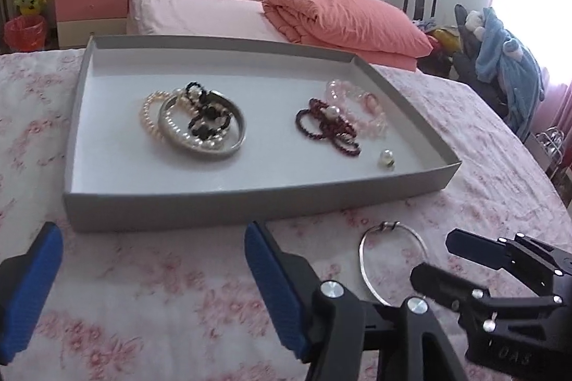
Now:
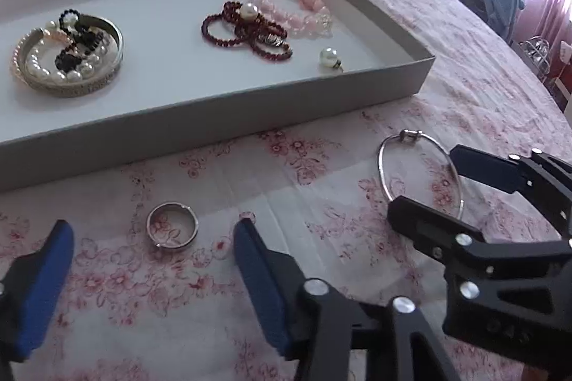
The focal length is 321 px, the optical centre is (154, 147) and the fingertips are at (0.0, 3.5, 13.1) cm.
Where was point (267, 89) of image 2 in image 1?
[349, 182]
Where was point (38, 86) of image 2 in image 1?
[179, 147]
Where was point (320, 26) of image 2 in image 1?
[379, 129]
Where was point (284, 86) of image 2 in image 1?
[359, 181]
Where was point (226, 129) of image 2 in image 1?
[325, 206]
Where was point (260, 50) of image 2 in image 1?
[338, 145]
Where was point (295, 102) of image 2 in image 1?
[369, 192]
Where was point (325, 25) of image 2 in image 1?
[382, 128]
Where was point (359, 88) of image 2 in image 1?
[406, 185]
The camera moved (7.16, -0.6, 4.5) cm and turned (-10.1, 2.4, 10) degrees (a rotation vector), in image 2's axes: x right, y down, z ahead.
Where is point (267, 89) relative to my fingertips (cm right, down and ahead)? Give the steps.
In image 1: (349, 182)
Lens distortion: too large to triangulate
Depth ≈ 13.1 cm
Right of the camera ≈ 4.9 cm
Down from the camera ≈ -2.5 cm
From the fingertips = (right, down, depth) - fingertips = (4.9, -2.5, 13.1) - (0.0, 3.5, 13.1) = (4.9, -6.0, 0.0) cm
Is that point where the fingertips would close? no
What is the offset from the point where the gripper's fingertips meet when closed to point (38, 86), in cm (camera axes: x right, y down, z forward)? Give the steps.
In image 1: (179, 147)
Lens distortion: small
Without the rotation = (179, 147) rotated by (10.1, -2.4, -10) degrees = (160, 87)
Parallax in x = 160 - 38 = 122 px
Pixels from centre = 160 - 154 = 6 px
Depth = (focal length × move right - pixels from centre × move ahead) / parallax = (321 × 7.16 - 6 × 4.5) / 122 = (2298.36 - 27) / 122 = 2271.36 / 122 = 18.6 cm
Right of the camera ≈ -7.1 cm
Down from the camera ≈ -3.8 cm
From the fingertips = (right, down, depth) - fingertips = (-7.1, -3.8, 18.6) - (0.0, 3.5, 13.1) = (-7.1, -7.3, 5.5) cm
Is that point where the fingertips would close? no
